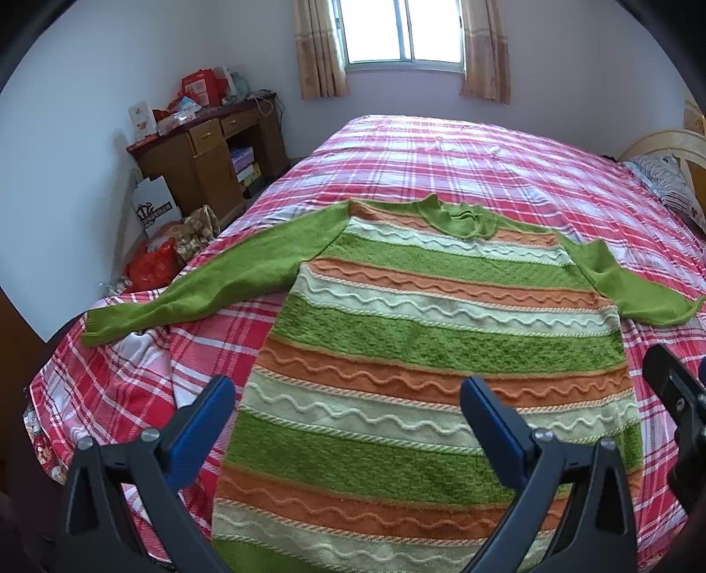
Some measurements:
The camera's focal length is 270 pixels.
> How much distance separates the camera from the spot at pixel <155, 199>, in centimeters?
133.4
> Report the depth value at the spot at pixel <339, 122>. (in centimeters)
189.7
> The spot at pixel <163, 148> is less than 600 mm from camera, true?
no
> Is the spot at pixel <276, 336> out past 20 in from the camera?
no
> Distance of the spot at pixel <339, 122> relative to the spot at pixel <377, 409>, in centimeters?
230.9
